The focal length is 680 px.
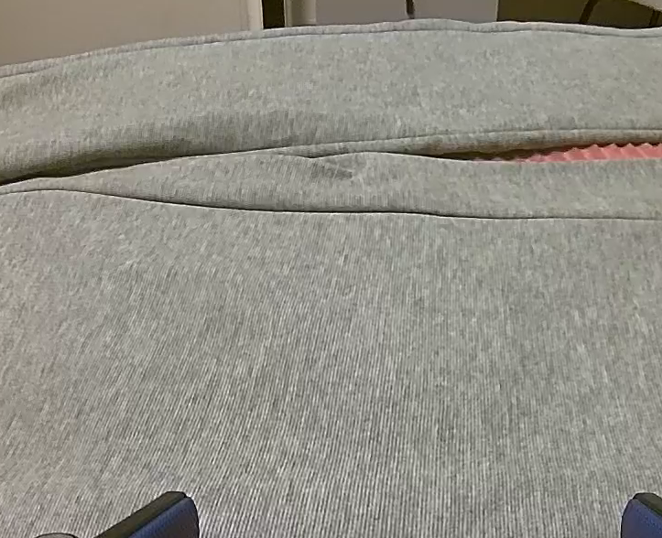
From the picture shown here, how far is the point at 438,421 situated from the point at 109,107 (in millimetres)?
363

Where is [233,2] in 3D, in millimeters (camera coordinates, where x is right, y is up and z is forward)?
(-288, 754, 1834)

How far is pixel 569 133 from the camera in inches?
15.97

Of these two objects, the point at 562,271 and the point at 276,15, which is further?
the point at 276,15

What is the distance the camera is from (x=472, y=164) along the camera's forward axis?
38.9cm

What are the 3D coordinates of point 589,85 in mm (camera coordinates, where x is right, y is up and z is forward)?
(188, 141, 476)

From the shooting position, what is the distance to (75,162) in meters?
0.389

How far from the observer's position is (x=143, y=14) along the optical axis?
1.833 m

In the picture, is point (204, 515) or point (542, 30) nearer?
point (204, 515)

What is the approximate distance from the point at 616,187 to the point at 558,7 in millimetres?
1296

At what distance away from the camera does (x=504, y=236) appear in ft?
1.076

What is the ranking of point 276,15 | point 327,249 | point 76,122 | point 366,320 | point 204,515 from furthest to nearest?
point 276,15, point 76,122, point 327,249, point 366,320, point 204,515

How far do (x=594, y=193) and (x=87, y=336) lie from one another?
26.9cm

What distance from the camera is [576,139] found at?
40.6 cm

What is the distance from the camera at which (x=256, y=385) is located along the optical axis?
0.255 meters

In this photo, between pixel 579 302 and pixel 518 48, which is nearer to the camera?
pixel 579 302

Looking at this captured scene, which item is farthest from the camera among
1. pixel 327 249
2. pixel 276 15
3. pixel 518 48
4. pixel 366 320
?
pixel 276 15

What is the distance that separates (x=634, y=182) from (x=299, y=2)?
1.361m

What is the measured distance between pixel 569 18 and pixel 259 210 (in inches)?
55.01

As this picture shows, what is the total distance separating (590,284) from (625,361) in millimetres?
52

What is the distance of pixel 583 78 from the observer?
485mm

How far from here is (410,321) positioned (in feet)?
0.919

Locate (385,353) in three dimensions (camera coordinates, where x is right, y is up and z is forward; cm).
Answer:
(2.1, -3.3, 26.4)
